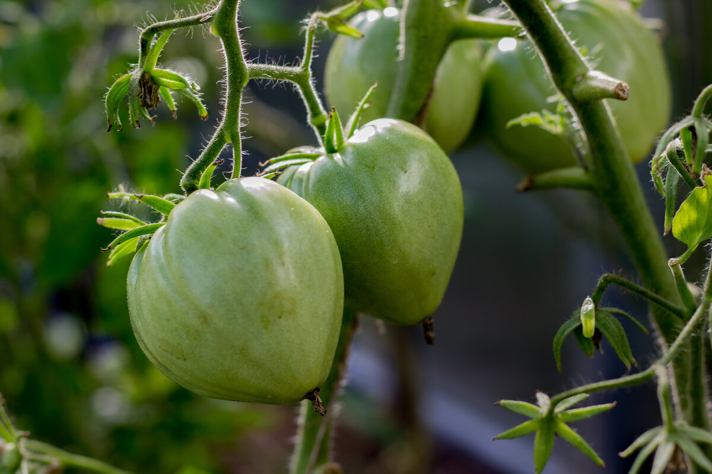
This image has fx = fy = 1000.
(1) Is it the case that the tomato calyx located at column 328, row 141 lies farther from the camera than the green sepal located at column 670, row 198? True or false?
Solution: true
(2) Would you say the green tomato located at column 241, row 292 lies more than 70 cm from where the camera is? True or false?
Solution: false
(3) How far does the green tomato located at column 241, row 292 sit from the tomato calyx located at column 328, row 141?
Solution: 8.1 cm
(4) What's the as-the-crow-flies distance from the green sepal located at column 670, row 198 to the surface at column 608, row 158?
Solution: 6.1 cm
(5) Judge whether the surface at column 292, row 234 lies more than 20 cm away from the camera. True or false?
Solution: true
(6) What's the camera's distance to the surface at column 608, row 158?
Solution: 35.7 cm
(7) Has the surface at column 540, row 87 got more than 18 cm of space between it and the camera? True or false?
Solution: true
(8) Checking: how far is the surface at column 540, row 87 from the surface at column 292, row 234?
Solution: 18.5 cm
